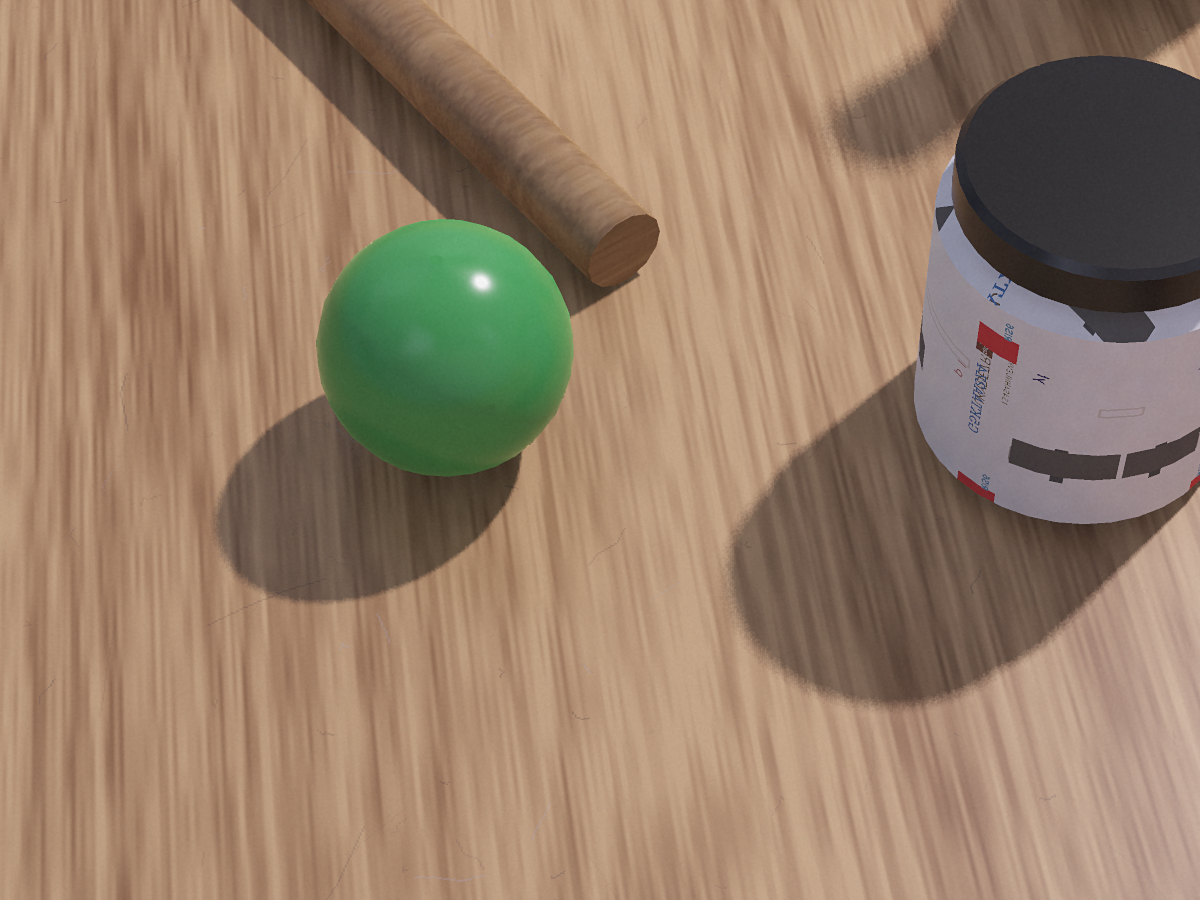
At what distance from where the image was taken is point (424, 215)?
29.36 inches

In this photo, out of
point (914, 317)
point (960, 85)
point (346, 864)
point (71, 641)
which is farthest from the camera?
point (960, 85)

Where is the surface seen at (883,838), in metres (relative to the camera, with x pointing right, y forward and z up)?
(0.068, 0.614, -0.093)

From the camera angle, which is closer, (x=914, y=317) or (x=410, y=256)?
(x=410, y=256)

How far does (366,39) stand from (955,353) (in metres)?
0.224

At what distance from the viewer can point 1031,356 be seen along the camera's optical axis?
24.43 inches

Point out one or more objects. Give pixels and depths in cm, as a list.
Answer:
- ball (445, 347): 63.6 cm

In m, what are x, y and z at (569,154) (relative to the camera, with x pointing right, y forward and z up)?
(-0.009, 0.725, 0.083)

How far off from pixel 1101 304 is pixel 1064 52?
20.1 cm

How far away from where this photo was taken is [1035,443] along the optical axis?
2.110ft

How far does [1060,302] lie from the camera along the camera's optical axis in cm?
60.7

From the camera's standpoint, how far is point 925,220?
74.0 centimetres

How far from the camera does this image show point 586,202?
71.3 cm

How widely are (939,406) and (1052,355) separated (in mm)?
53

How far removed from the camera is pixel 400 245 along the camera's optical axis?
0.650 metres

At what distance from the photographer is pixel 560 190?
28.25 inches

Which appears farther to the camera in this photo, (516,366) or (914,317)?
(914,317)

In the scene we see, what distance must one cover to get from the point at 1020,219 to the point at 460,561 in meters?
0.170
